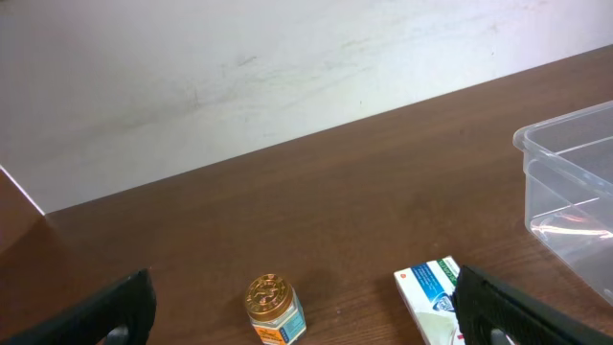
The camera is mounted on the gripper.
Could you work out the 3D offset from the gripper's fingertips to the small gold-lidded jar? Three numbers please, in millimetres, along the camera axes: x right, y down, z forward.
(-25, 68, 142)

